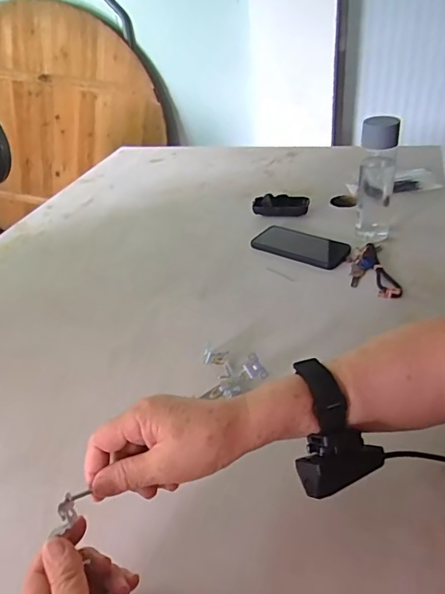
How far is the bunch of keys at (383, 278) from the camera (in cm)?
74.7
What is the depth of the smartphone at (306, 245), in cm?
83.6
